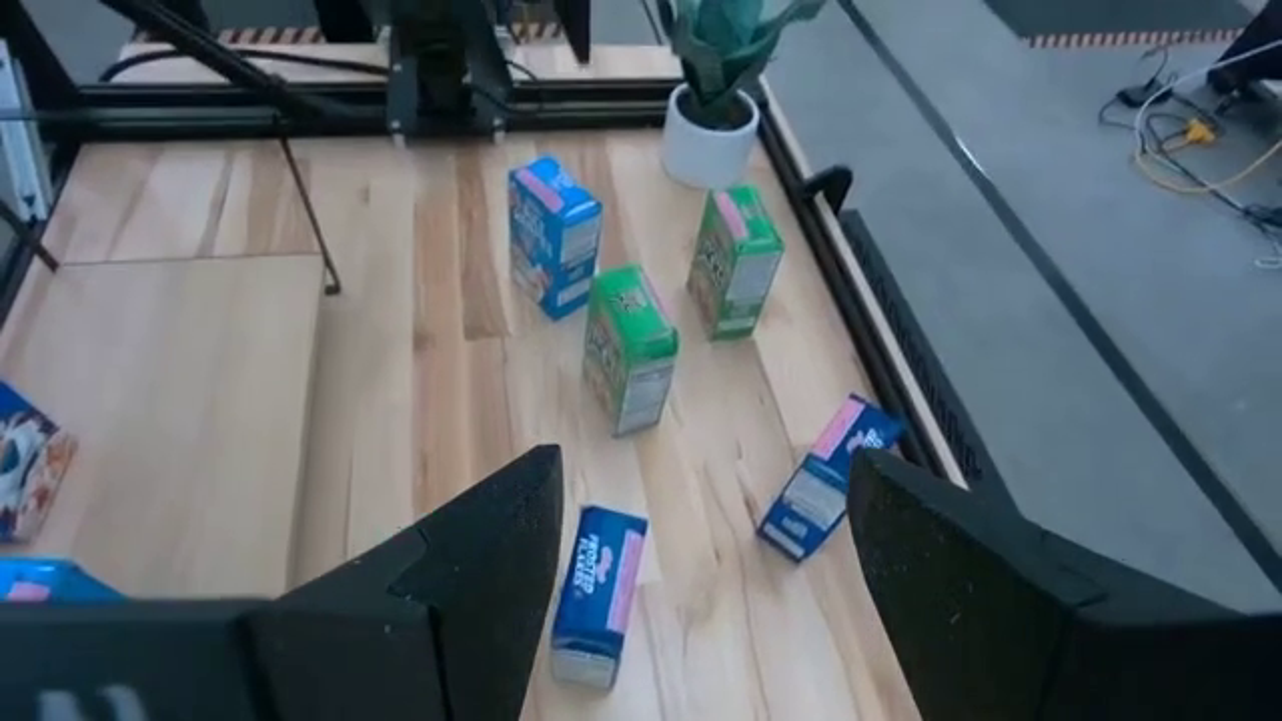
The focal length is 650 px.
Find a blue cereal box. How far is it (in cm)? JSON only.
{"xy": [553, 207], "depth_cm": 51.0}
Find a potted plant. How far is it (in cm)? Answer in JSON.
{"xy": [724, 41], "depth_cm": 62.9}
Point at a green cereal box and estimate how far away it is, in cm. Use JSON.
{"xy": [629, 347], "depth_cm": 44.9}
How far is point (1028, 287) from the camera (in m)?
2.086
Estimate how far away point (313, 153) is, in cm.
69.7
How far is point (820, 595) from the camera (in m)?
0.482
